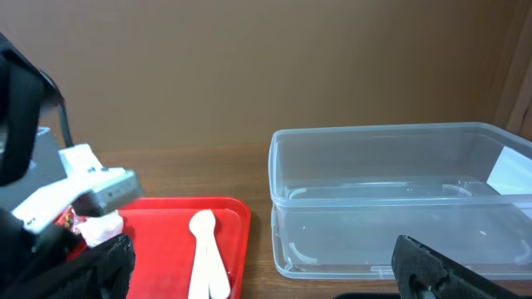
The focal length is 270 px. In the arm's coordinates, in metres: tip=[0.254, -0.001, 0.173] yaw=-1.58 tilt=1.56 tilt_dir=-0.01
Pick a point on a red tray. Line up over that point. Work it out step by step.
Red tray: at (158, 217)
Spot straight below the gripper: below the image
Gap right in the image ≈ -0.171 m
Gap up in the image ≈ 0.246 m
Image right, in the arm's axes = (cos(yaw), sin(yaw)) = (cos(-1.58), sin(-1.58)) = (-0.009, -1.000)
Image up, in the arm's axes = (-sin(yaw), cos(yaw)) = (1.000, -0.009)
Move = gap right · image right + gap up · image up = -0.171 · (-0.009, -1.000) + 0.246 · (1.000, -0.009) = (0.248, 0.169) m
Target = tip + move = (0.254, -0.001) + (0.248, 0.169) = (0.502, 0.168) m
Length of the move = √(0.248² + 0.169²) = 0.300 m
Already lined up (within 0.02 m)? 0.300 ≥ 0.02, so no
